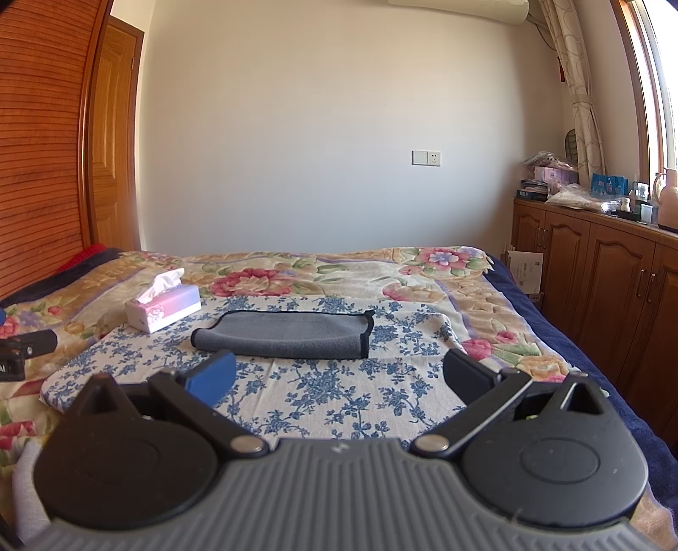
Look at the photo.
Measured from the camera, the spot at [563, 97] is 1418 millimetres away.
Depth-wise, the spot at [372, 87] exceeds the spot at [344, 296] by 836 millimetres.
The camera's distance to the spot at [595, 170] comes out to 1171 millimetres.
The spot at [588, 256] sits 999 millimetres from the camera.
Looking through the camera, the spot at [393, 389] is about 390 millimetres away.
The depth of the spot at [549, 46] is 1328 millimetres.
